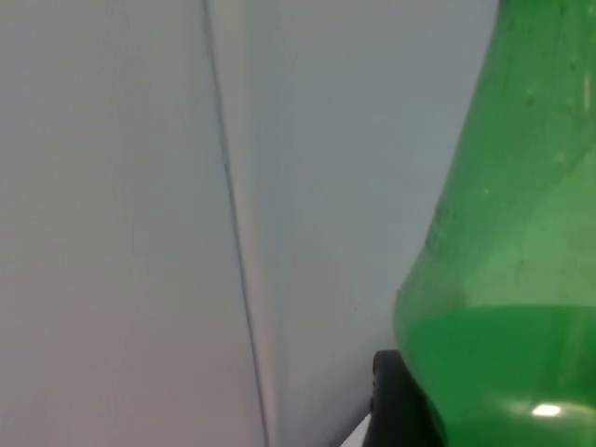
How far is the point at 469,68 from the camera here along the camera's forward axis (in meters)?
0.44

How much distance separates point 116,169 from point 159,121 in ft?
0.09

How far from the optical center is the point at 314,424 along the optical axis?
45.0 centimetres

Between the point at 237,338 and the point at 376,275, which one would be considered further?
the point at 376,275

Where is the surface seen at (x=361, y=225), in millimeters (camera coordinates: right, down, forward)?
(43, -6, 402)

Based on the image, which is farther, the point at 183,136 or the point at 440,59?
the point at 440,59

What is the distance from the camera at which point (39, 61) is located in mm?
193

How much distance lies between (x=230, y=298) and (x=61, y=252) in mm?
110

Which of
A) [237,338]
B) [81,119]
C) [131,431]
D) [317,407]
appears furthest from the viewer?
[317,407]

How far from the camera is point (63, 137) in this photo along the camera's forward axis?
209mm

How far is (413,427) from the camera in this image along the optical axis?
0.280 ft

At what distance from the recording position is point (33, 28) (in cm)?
18.8

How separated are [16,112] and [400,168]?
11.03 inches

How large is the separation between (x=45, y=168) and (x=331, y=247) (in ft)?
0.69

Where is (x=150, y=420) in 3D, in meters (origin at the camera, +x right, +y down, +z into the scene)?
(-0.078, 0.097, 0.299)

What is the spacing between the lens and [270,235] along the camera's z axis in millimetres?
325

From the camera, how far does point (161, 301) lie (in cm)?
27.6

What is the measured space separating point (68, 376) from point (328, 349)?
219 millimetres

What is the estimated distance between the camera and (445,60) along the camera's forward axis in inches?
16.09

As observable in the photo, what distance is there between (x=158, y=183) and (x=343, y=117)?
133mm

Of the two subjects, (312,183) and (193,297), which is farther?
(312,183)

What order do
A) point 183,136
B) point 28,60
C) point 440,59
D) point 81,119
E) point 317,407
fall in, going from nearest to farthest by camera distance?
1. point 28,60
2. point 81,119
3. point 183,136
4. point 440,59
5. point 317,407

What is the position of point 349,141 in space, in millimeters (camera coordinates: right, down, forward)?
(30, -57, 353)
